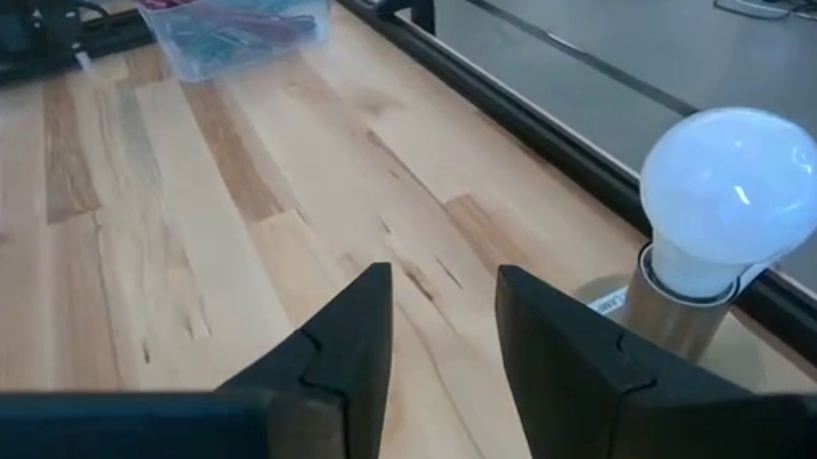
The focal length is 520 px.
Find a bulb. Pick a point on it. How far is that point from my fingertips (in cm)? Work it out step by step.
Where the fingertips would meet: at (445, 286), depth ≈ 10.9 cm
Bulb: at (734, 175), depth ≈ 17.2 cm
Forward = object depth - fingertip depth = 17.2 - 10.9 = 6.3 cm
Right of the fingertips ≈ 10.2 cm
Down from the fingertips ≈ -2.6 cm
Straight-line distance = sqrt(forward^2 + right^2 + down^2) = sqrt(6.3^2 + 10.2^2 + (-2.6)^2) = 12.3 cm
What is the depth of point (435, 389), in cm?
27.4
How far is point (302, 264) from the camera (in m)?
0.345
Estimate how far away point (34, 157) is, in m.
0.460
